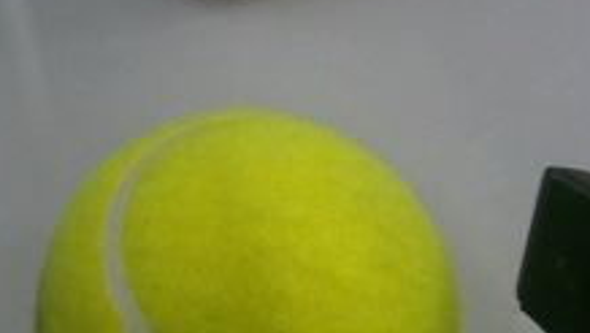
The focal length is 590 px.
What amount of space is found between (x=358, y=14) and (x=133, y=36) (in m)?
0.06

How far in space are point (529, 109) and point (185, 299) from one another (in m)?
0.12

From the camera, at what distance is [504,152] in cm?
15.7

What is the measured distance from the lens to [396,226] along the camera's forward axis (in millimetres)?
84

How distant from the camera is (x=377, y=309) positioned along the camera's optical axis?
7.5cm

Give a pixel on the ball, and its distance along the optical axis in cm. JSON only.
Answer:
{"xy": [244, 312], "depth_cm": 6.9}

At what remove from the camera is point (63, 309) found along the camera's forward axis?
7.5 centimetres

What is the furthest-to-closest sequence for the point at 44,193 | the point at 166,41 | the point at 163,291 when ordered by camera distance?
the point at 166,41, the point at 44,193, the point at 163,291

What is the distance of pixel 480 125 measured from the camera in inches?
6.32

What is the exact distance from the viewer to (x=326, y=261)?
2.90 inches

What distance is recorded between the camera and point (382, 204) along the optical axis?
8.5cm

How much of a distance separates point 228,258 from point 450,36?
12.3 cm

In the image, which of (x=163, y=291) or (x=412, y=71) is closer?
(x=163, y=291)

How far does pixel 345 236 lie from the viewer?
7.6 cm

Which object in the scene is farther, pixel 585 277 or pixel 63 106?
pixel 63 106

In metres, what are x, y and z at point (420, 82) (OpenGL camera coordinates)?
(0.032, 0.022, -0.166)

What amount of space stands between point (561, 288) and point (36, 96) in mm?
132

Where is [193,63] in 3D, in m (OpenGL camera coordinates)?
(-0.029, 0.029, -0.164)
